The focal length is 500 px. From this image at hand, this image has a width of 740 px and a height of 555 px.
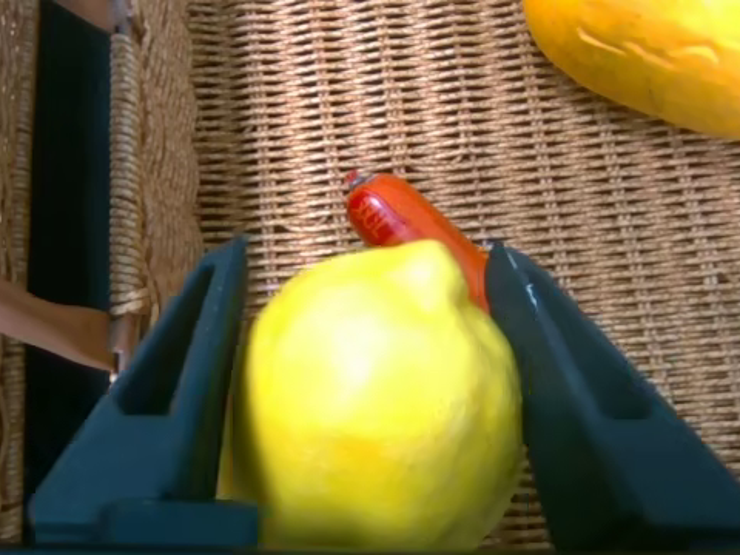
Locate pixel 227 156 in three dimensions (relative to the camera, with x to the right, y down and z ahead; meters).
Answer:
(-0.062, -0.053, 0.213)

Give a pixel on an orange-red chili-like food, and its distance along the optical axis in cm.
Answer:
(409,224), 18.6 cm

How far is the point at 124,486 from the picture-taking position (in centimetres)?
7.0

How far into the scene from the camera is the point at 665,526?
0.073m

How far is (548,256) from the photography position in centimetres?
21.0

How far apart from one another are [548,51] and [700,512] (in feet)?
0.608

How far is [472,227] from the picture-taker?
0.210 m

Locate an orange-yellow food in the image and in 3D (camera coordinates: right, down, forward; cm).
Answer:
(686, 62), at (10.9, -7.4, 18.1)

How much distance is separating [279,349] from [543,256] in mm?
142

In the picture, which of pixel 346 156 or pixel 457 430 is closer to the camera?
pixel 457 430

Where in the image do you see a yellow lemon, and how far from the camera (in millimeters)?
(369, 403), 92 millimeters

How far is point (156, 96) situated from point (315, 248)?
0.269 feet

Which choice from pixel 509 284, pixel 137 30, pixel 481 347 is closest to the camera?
pixel 481 347

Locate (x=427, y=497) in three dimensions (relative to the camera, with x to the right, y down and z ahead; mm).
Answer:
(11, 41, 93)

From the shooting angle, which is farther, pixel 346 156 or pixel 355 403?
pixel 346 156

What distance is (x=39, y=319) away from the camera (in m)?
0.111

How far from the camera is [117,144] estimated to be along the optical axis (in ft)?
0.475

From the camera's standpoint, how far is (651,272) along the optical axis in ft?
0.683

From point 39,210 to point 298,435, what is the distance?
18.7 centimetres

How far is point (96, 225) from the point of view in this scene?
0.209m
